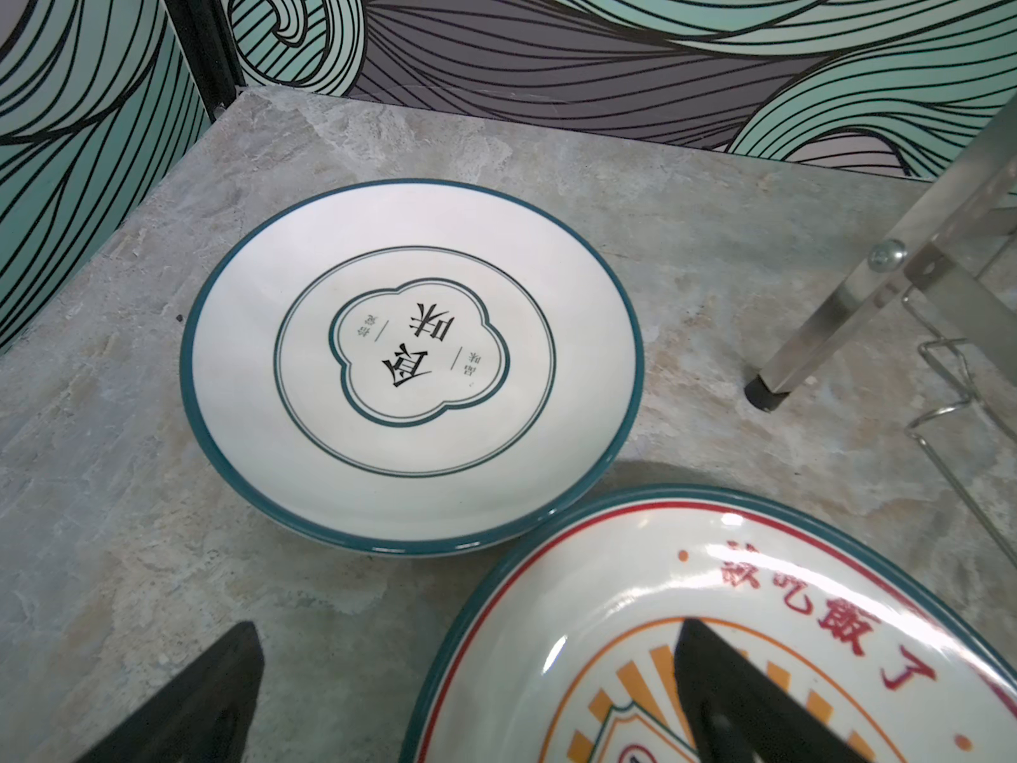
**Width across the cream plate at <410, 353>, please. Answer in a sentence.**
The real-world width of the cream plate at <410, 353> is close to 19.2cm.

